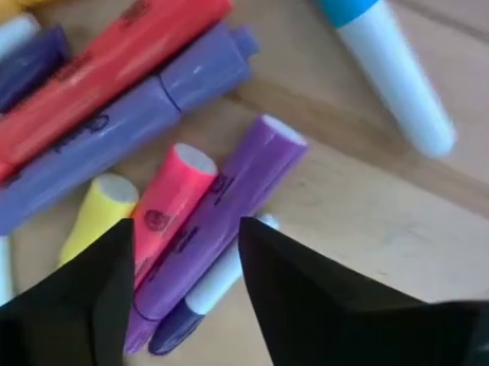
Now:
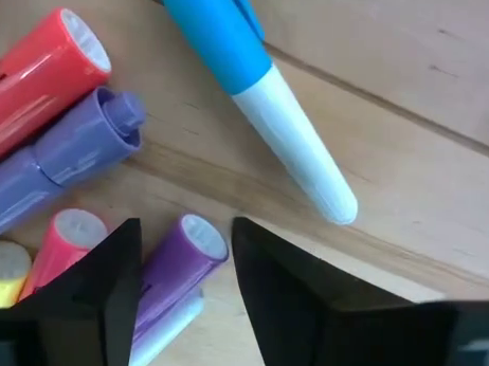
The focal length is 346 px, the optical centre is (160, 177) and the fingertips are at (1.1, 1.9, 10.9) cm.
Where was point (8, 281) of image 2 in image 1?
[122, 204]
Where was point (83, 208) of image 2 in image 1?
[190, 144]
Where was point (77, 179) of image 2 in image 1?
[196, 104]
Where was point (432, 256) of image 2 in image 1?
out of view
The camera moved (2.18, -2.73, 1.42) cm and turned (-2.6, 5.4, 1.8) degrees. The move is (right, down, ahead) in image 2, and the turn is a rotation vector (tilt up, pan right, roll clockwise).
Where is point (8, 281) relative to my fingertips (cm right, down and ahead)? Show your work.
Match in image 1: (122, 204)
Lens distortion: small
Corrected for the turn = (122, 204) rotated by (2.6, -5.4, -1.8) degrees = (89, 190)
Parallax in y = 190 - 281 = -91 px
Pixels from centre = 190 - 177 = 13 px
Depth = (focal length · move down - pixels from centre · move ahead) / parallax = (346 · (-2.73) - 13 · 1.42) / (-91) = (-944.58 - 18.46) / (-91) = -963.04 / (-91) = 10.6 cm
Right of the camera = (x - centre x) · depth / focal length = (8 - 160) · 10.6 / 346 = -4.7 cm
Down from the camera = (y - centre y) · depth / focal length = (281 - 177) · 10.6 / 346 = 3.2 cm
Offset = (right, down, depth) - fingertips = (-4.7, 3.2, 10.6) - (1.1, 1.9, 10.9) = (-5.8, 1.3, -0.3) cm
Between the fingers? no
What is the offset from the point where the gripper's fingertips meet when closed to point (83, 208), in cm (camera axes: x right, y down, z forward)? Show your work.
Match in image 1: (190, 144)
Lens distortion: small
Corrected for the turn = (190, 144) rotated by (2.6, -5.4, -1.8) degrees = (156, 128)
Parallax in y = 128 - 208 = -80 px
Pixels from centre = 128 - 177 = -49 px
Depth = (focal length · move down - pixels from centre · move ahead) / parallax = (346 · (-2.73) - (-49) · 1.42) / (-80) = (-944.58 - (-69.58)) / (-80) = -875 / (-80) = 10.9 cm
Right of the camera = (x - centre x) · depth / focal length = (83 - 160) · 10.9 / 346 = -2.4 cm
Down from the camera = (y - centre y) · depth / focal length = (208 - 177) · 10.9 / 346 = 1.0 cm
Offset = (right, down, depth) - fingertips = (-2.4, 1.0, 10.9) - (1.1, 1.9, 10.9) = (-3.5, -0.9, 0.0) cm
Between the fingers? maybe
